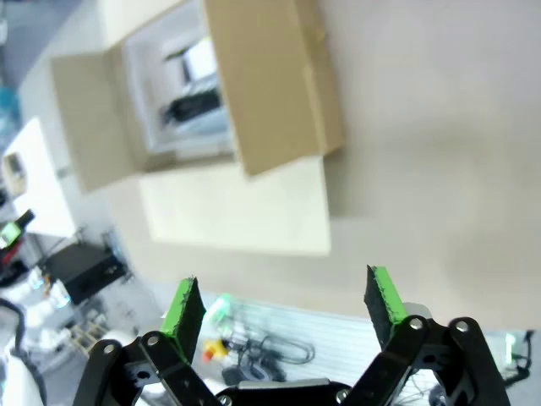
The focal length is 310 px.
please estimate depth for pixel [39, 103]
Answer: 237.4 cm
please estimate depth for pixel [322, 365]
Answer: 85.8 cm
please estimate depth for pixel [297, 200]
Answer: 36.9 cm
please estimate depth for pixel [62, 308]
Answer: 200.1 cm
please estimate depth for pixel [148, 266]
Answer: 84.2 cm
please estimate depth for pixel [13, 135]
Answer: 259.0 cm
